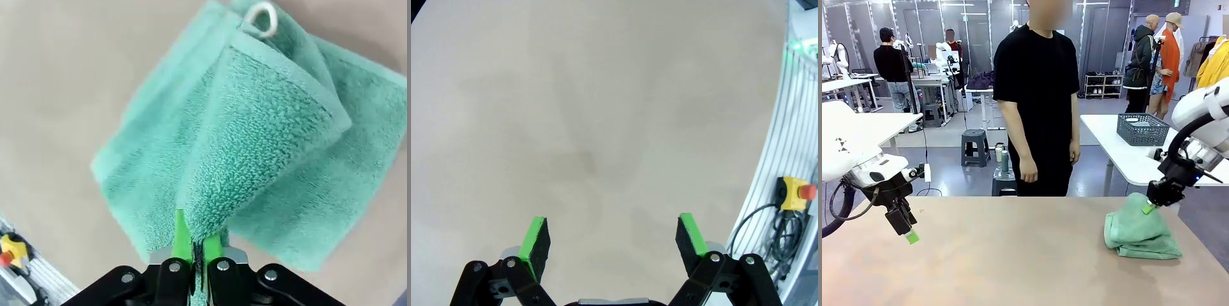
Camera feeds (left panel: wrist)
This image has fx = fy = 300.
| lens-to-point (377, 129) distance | 18.3 cm |
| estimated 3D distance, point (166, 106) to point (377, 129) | 16.0 cm |
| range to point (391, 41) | 19.3 cm |
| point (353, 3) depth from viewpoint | 19.8 cm |
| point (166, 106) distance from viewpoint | 23.6 cm |
